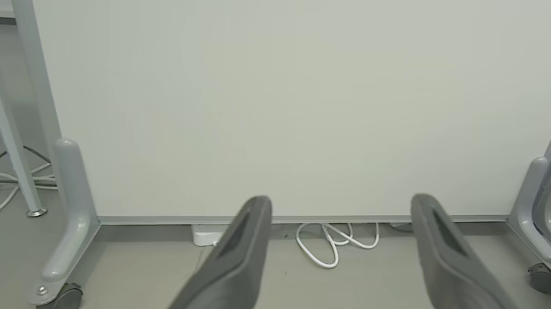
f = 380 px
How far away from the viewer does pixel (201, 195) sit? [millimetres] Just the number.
779
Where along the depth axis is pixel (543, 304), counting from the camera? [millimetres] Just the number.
664
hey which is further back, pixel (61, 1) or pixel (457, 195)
pixel (457, 195)
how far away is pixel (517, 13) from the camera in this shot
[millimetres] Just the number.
605
